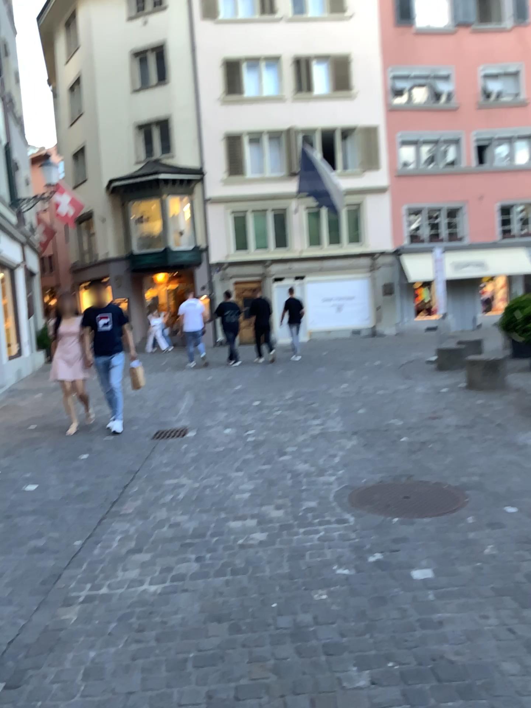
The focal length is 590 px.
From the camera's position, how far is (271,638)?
2.24 m

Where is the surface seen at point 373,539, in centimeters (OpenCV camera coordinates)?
(57, 101, 307)

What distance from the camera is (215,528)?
11.2 ft

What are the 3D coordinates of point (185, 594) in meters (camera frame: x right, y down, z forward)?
(-0.36, 1.12, 2.65)

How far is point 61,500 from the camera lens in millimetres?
4145

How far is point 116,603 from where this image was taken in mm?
2637

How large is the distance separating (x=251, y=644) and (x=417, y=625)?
0.64 metres

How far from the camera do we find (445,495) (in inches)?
143

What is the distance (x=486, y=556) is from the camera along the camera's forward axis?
279cm

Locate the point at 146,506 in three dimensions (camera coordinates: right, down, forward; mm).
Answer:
(-789, 1072, 3928)

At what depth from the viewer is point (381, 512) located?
3449 millimetres

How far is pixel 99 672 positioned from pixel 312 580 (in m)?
0.98

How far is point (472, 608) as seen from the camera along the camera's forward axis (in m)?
2.33

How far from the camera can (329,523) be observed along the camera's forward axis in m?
3.35

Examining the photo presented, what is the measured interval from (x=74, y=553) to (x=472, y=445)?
9.98ft
